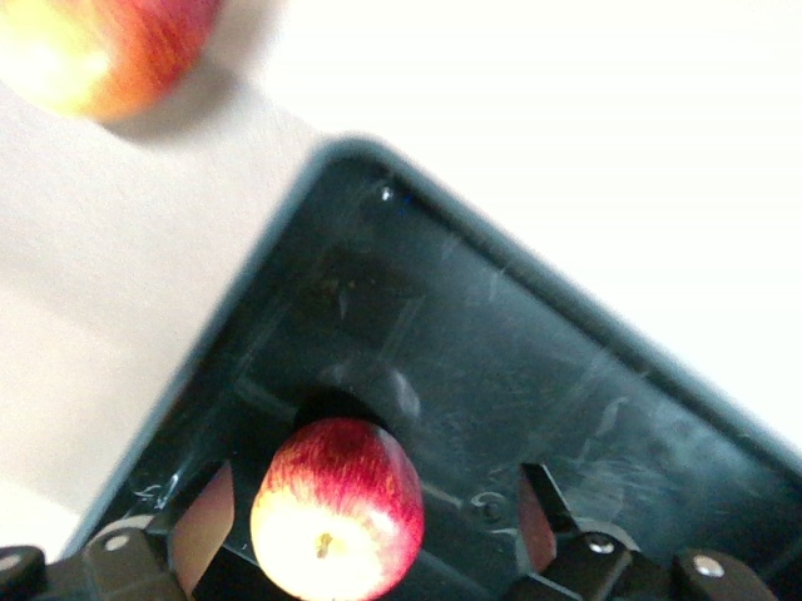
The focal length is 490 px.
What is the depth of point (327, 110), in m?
0.206
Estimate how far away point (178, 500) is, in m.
0.125
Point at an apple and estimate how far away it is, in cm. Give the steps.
Location: (338, 503)
Endpoints: (252, 508), (422, 508)
Size in pixels = 422 - 252 = 170 px
Real size ~ 7.0 cm
Depth = focal length * real size / size in pixels = 490 * 7.0 / 170 = 20.2 cm
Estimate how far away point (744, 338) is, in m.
0.229
